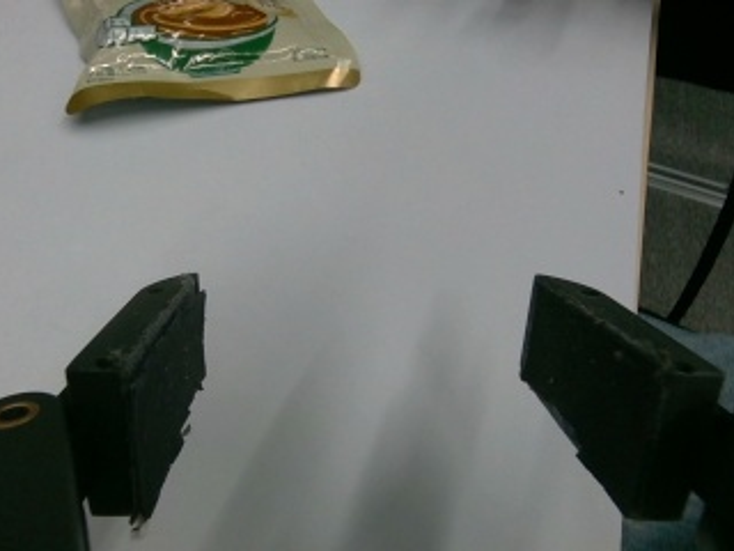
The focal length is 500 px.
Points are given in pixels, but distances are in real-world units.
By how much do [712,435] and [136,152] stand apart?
19.7 centimetres

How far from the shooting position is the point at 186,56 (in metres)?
0.211

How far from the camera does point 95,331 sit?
5.64 inches

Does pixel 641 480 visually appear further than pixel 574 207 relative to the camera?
No

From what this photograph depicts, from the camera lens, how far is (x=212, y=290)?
0.519ft

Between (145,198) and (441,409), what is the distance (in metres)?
0.127

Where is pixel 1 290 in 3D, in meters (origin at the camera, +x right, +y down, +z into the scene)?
(-0.116, 0.005, 0.148)

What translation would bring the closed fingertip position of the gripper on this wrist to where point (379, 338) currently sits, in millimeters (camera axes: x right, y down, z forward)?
(5, 12, 41)

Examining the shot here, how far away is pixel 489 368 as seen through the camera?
153 mm

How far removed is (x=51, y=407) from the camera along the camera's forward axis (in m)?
0.062

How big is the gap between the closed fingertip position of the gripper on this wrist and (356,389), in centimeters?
3.9

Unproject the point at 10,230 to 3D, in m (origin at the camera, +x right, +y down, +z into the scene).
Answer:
(-0.124, -0.016, 0.162)

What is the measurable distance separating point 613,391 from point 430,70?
0.208 metres

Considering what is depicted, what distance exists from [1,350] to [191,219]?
0.237 ft

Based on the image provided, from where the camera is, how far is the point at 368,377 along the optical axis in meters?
0.147

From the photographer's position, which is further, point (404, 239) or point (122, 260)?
point (404, 239)

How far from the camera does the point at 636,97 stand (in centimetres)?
25.0

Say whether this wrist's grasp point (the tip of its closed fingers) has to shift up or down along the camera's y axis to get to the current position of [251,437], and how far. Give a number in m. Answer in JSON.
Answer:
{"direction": "down", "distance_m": 0.036}

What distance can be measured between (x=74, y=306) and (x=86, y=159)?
7.0cm

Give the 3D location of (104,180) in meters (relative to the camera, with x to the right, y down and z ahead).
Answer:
(-0.100, -0.036, 0.181)

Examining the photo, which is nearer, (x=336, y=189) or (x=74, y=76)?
(x=336, y=189)

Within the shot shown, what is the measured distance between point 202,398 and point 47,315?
5.8cm

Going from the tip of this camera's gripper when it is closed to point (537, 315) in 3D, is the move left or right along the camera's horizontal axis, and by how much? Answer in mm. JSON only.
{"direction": "right", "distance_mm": 33}

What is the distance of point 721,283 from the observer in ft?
3.135

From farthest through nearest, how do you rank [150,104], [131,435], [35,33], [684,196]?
[684,196] > [35,33] > [150,104] > [131,435]

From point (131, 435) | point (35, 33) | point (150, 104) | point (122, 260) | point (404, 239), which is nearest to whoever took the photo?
point (131, 435)

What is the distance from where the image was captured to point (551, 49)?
27.1cm
